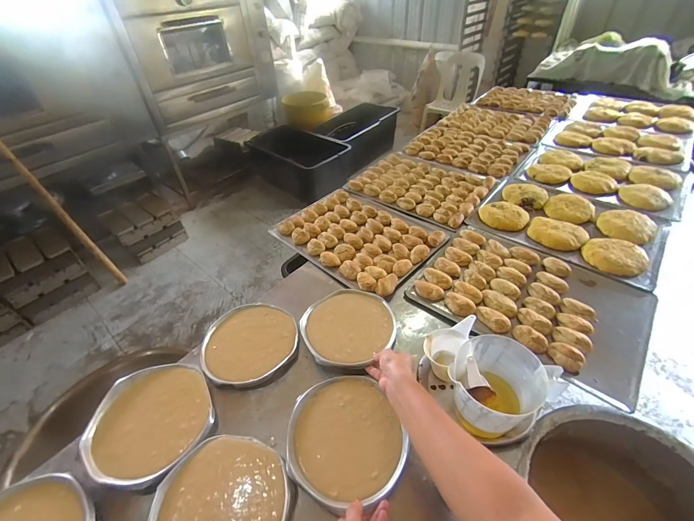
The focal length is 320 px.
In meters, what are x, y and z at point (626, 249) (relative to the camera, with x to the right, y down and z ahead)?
(0.703, -0.029, 0.805)

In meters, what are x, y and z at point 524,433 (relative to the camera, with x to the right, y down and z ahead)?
(0.286, 0.278, 0.515)

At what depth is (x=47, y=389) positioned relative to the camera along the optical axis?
155.0 centimetres

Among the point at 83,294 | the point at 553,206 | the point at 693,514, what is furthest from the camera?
the point at 83,294

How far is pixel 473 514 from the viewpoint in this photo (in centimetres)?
34.1

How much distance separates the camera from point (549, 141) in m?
1.321

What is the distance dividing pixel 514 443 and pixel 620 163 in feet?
3.688

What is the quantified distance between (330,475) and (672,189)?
4.438 ft

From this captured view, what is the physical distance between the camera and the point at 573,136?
4.349 feet

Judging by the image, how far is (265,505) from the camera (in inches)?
18.57

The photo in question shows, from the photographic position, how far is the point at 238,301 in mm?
1916

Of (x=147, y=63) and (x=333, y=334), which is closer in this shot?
(x=333, y=334)

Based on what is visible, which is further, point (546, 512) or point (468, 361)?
point (468, 361)

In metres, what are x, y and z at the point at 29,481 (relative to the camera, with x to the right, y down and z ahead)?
(-0.487, 0.339, 0.490)

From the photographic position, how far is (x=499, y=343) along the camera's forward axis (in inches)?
20.93

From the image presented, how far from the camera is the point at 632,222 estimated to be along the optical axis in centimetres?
86.9

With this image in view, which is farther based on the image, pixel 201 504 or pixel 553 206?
pixel 553 206

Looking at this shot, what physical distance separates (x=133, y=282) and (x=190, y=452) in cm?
198.7

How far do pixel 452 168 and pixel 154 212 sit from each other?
81.67 inches

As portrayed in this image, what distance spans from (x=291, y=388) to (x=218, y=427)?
0.141 m

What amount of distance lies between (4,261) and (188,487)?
2.020m

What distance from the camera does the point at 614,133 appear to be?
4.291ft

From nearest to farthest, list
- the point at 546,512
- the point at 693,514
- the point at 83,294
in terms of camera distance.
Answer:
the point at 546,512 → the point at 693,514 → the point at 83,294
